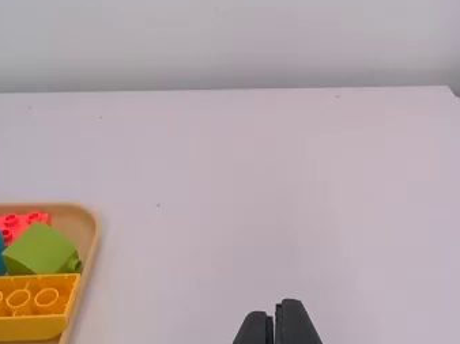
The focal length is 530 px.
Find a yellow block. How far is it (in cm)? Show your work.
Location: (18, 307)
Edge pixels: (15, 276), (18, 342)
Size in pixels = √((18 - 15)² + (342 - 276)²) = 66 px
Physical size ≈ 3.7 cm
Distance from the camera = focal length × physical size / size in pixels = 530 × 3.7 / 66 = 29.7 cm
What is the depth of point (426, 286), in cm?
34.2
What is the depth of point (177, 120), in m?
0.511
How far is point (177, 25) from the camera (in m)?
0.553
